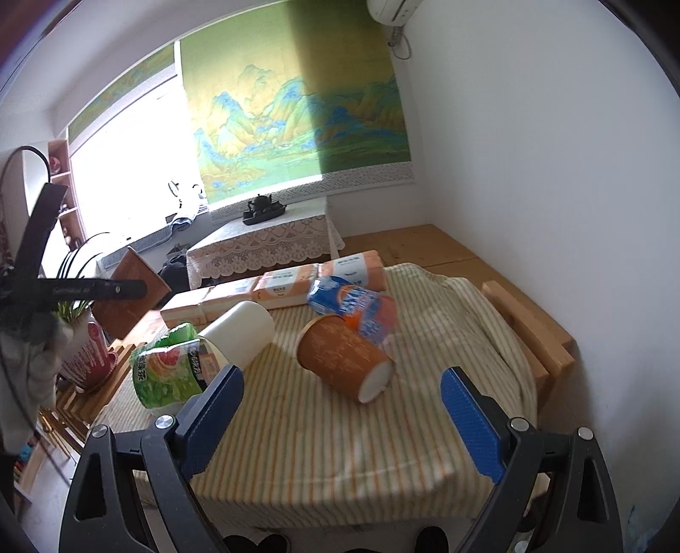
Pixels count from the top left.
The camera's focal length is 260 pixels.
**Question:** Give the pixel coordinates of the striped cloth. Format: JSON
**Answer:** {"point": [319, 434]}

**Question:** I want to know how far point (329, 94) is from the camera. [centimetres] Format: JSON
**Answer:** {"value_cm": 133.9}

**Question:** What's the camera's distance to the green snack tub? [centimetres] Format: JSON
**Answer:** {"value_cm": 22.9}

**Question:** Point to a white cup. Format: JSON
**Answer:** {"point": [238, 336]}

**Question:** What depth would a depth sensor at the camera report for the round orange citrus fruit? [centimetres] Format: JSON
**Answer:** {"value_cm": null}

